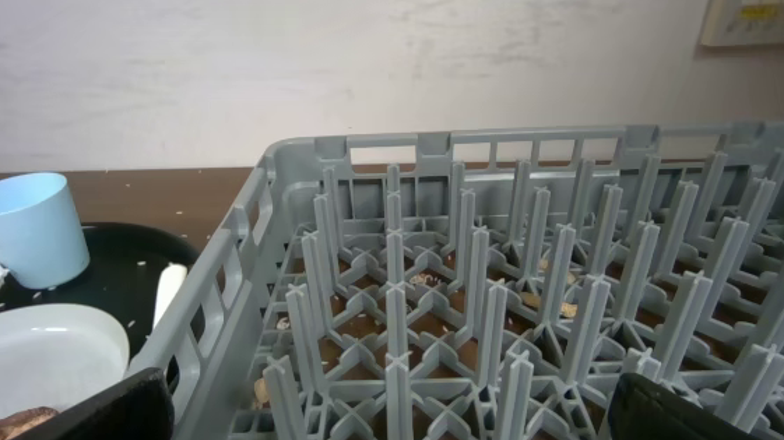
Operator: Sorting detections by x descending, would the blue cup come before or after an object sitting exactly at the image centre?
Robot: after
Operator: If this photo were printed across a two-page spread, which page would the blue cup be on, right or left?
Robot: left
